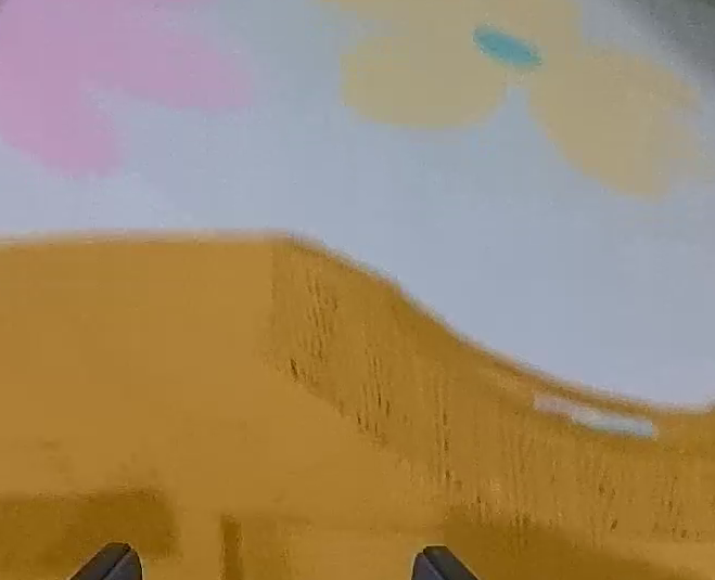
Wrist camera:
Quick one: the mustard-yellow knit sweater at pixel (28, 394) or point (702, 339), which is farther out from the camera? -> point (702, 339)
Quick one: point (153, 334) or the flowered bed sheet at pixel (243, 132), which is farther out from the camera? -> flowered bed sheet at pixel (243, 132)
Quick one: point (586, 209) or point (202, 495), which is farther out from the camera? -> point (586, 209)
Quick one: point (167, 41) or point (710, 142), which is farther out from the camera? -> point (710, 142)
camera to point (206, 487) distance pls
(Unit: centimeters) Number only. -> 24
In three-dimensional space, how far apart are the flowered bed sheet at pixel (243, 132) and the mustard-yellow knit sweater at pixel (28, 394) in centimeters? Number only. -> 17
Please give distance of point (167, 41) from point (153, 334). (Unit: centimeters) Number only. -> 18
